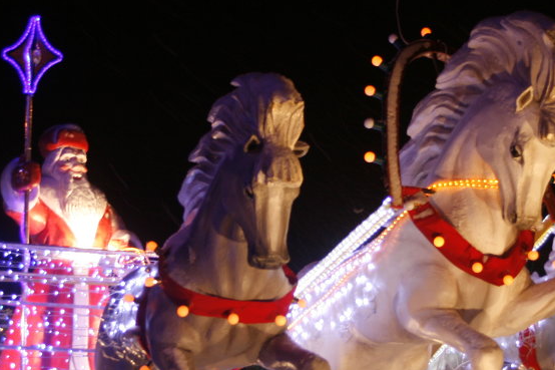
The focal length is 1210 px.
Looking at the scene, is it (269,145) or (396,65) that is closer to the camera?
(269,145)

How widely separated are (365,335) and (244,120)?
6.55 ft

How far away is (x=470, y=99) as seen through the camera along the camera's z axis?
6.81 m

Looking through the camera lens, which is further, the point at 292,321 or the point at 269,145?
the point at 292,321

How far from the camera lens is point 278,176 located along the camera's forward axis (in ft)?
16.9

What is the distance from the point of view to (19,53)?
865 centimetres

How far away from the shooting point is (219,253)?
5.54 metres

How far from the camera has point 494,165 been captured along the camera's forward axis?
21.0ft

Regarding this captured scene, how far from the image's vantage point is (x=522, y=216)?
20.5 feet

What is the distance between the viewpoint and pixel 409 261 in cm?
659

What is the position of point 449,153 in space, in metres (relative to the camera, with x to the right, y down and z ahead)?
(0.95, -0.17, 6.70)

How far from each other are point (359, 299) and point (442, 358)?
1.05 metres

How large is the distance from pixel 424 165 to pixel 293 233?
833 cm

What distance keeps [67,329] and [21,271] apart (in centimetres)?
54

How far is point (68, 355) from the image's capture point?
7.90 meters

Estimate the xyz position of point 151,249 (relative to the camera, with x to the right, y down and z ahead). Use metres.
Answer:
(-0.62, 0.32, 5.99)

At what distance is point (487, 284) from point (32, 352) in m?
3.10

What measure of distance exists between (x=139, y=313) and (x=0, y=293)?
191 cm

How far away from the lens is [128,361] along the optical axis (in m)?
6.05

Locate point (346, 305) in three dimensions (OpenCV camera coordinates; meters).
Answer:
(0.40, 0.71, 7.07)

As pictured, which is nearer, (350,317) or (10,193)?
(350,317)

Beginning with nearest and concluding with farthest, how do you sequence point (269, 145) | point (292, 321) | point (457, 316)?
1. point (269, 145)
2. point (457, 316)
3. point (292, 321)

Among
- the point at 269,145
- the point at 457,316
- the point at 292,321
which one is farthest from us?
the point at 292,321
